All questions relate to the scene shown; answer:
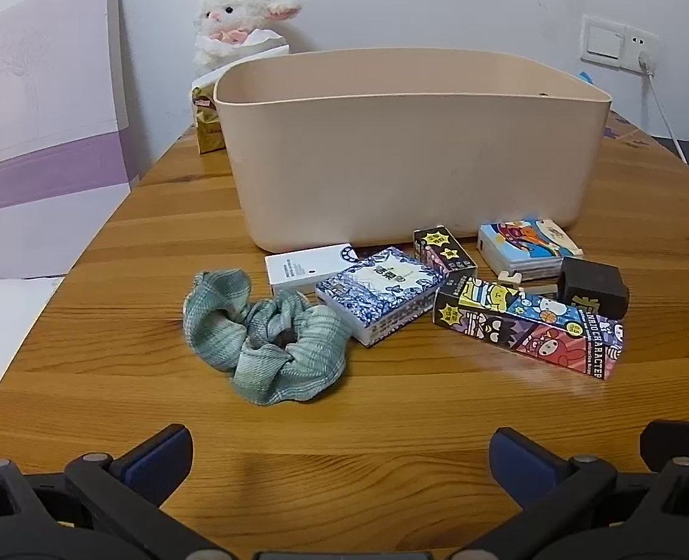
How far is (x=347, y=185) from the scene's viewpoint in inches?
11.39

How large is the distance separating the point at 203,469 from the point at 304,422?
0.056 metres

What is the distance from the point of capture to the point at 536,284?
294 mm

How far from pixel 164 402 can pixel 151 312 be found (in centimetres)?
8.5

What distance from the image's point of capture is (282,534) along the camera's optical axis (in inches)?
6.68

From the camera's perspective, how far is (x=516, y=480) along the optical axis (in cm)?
11.2

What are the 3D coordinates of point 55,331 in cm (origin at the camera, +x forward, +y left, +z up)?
(28.1, 21.0, -3.3)

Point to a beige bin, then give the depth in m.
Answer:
(411, 144), 0.273 m

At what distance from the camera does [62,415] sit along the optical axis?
0.221 metres

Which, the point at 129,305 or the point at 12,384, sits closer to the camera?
the point at 12,384

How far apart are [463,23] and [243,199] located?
1.892 feet

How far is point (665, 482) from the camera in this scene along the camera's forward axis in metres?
0.070

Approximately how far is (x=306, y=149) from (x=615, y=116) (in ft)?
2.240

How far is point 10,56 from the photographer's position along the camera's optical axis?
57.9cm

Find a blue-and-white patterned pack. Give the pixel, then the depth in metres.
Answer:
(378, 292), 0.260 metres

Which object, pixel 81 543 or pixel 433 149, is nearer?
pixel 81 543

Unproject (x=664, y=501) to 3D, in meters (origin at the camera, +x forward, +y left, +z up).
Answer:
(0.063, -0.062, -0.041)

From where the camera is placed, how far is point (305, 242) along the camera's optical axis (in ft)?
1.042

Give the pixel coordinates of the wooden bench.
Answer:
(463, 422)

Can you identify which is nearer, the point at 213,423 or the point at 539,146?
the point at 213,423

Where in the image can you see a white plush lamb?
[242, 16]

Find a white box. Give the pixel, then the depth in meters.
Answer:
(309,268), 0.297 meters

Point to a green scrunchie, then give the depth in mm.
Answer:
(263,344), 239 mm
